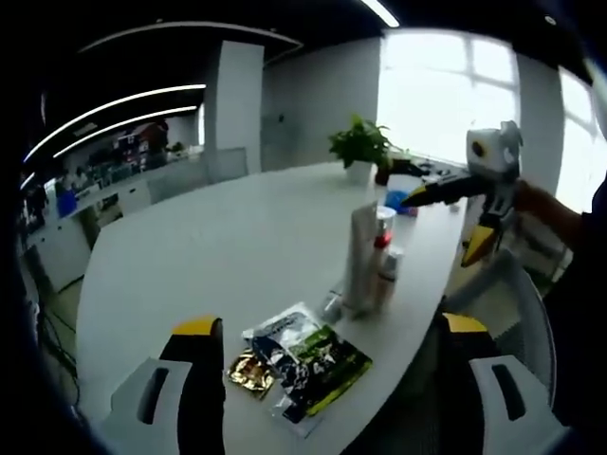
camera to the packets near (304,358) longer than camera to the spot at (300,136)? no
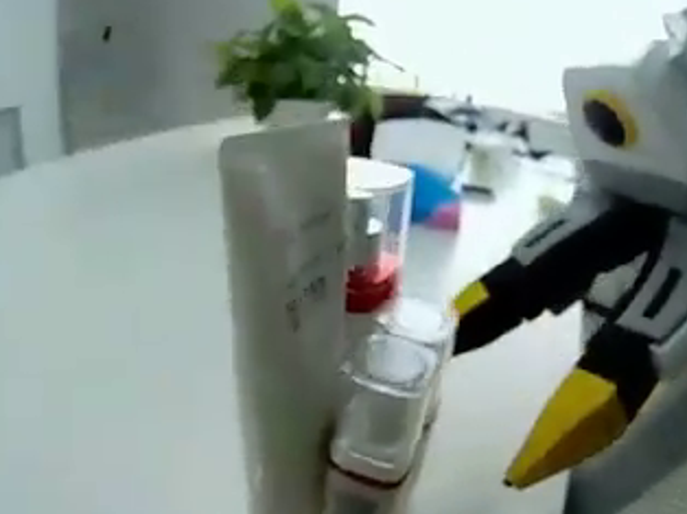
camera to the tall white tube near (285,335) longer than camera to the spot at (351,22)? no
